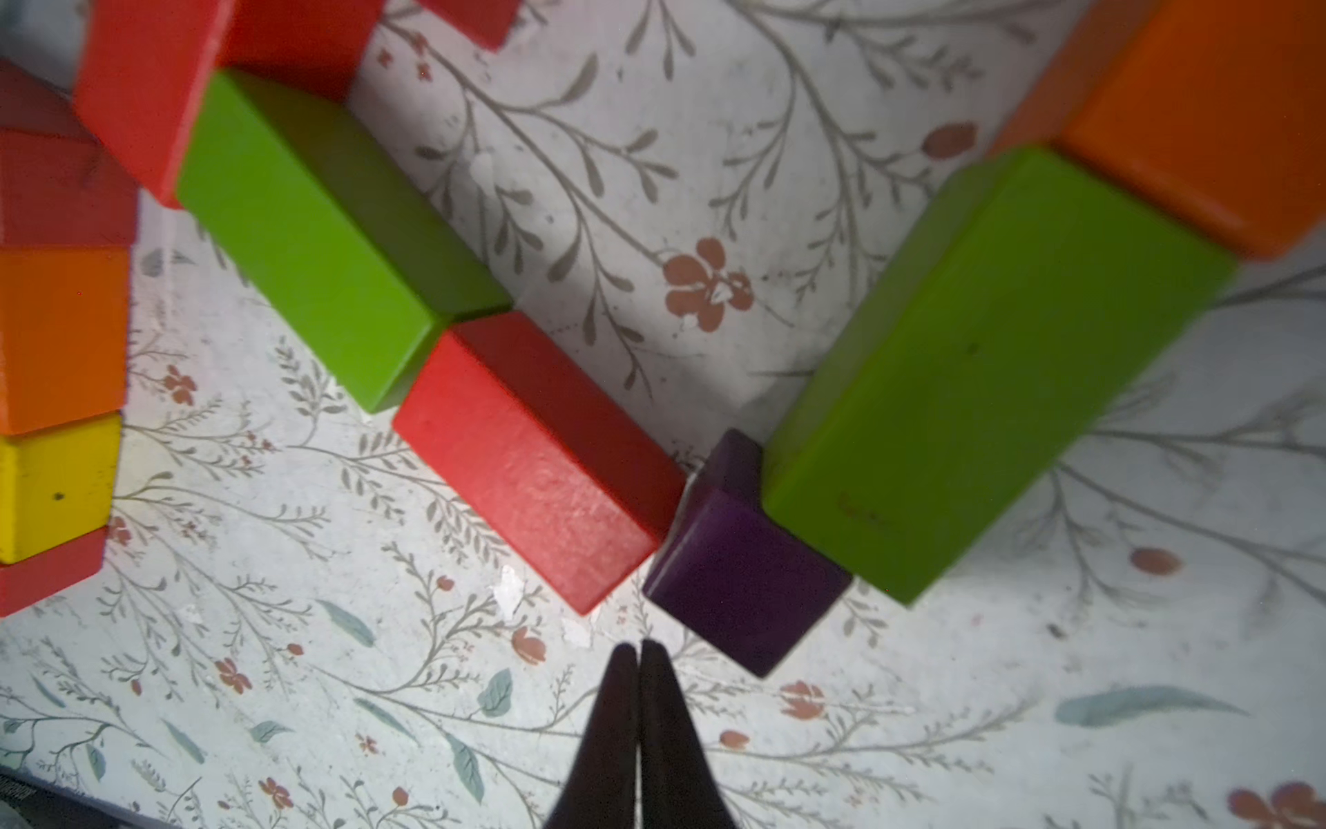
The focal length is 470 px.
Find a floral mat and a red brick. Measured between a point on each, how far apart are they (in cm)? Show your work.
Floral mat: pixel (287, 681), depth ~ 18.8 cm
Red brick: pixel (530, 459), depth ~ 9.3 cm
Gap in the image plane ~ 15.4 cm
Depth gap = 18.8 - 9.3 = 9.5 cm
Total distance = sqrt(gap in the image plane**2 + depth gap**2) = sqrt(15.4**2 + 9.5**2) = 18.1 cm
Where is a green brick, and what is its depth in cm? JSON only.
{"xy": [991, 373], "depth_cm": 6.6}
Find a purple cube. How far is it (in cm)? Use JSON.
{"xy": [739, 582], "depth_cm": 8.8}
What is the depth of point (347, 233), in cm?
8.8
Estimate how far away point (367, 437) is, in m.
0.141
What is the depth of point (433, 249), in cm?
10.1
